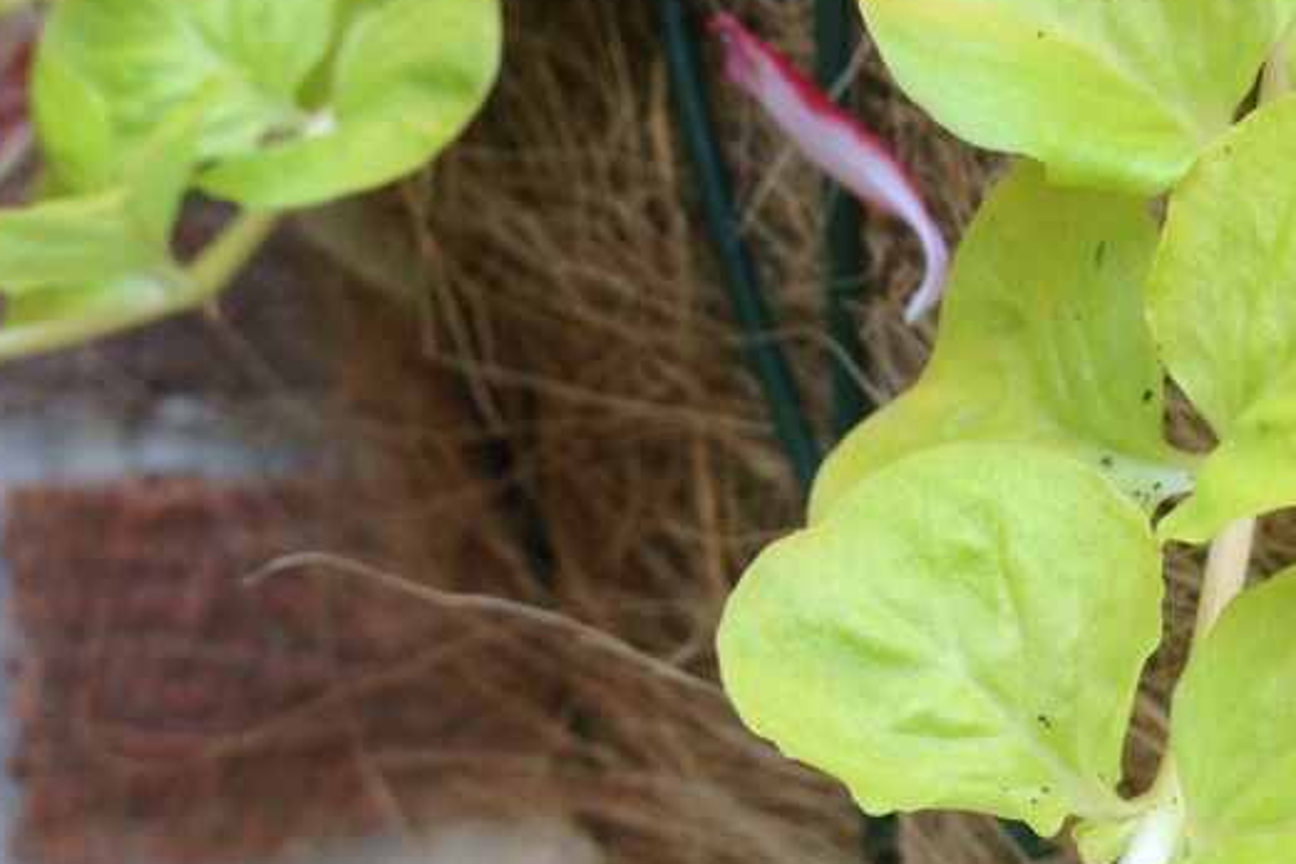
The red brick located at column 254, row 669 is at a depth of 23.0in.
